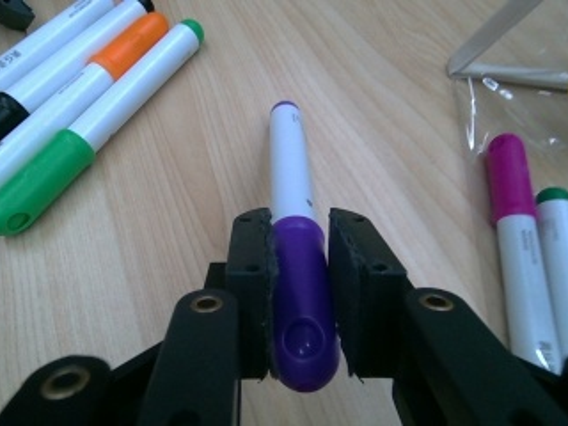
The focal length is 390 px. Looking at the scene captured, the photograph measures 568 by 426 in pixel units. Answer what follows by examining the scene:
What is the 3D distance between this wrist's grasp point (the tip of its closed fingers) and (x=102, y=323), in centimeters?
8.0

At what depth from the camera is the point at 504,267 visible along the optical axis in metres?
0.17

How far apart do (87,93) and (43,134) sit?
0.086 feet

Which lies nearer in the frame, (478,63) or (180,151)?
(180,151)

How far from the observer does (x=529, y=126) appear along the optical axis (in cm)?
21.6

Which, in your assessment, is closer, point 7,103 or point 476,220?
point 7,103

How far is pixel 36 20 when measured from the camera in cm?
19.5

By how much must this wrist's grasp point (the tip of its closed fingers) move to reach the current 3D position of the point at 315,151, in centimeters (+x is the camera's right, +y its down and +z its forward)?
(1.1, -3.8, 7.3)

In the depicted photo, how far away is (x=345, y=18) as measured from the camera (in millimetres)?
233

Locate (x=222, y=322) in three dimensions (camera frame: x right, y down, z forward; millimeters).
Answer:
(-10, 19, 65)

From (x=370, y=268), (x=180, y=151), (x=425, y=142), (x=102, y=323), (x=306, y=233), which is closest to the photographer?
(x=370, y=268)

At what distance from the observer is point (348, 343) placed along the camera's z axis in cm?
8.2

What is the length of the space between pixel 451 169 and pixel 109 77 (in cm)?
16.8

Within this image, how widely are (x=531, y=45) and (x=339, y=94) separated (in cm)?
14.2

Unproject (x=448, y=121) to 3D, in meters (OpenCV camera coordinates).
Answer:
(0.087, -0.049, 0.209)

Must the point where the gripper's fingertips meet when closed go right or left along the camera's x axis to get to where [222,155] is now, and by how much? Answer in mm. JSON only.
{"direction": "left", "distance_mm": 32}

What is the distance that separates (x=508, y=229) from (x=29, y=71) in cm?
22.2

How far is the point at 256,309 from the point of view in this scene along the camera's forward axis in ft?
0.25

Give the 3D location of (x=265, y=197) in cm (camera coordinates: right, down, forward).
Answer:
(-0.8, -0.7, 17.1)

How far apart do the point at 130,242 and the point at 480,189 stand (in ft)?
0.54

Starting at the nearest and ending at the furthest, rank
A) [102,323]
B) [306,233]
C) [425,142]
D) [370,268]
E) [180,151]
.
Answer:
[370,268]
[306,233]
[102,323]
[180,151]
[425,142]

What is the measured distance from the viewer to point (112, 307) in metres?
0.14

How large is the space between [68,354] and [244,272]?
0.10m

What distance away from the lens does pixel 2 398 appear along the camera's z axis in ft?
0.40

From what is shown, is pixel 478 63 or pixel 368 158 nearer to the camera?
pixel 368 158

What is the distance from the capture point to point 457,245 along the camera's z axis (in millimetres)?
176

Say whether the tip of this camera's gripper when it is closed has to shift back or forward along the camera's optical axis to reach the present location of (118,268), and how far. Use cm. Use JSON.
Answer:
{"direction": "forward", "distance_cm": 3.4}
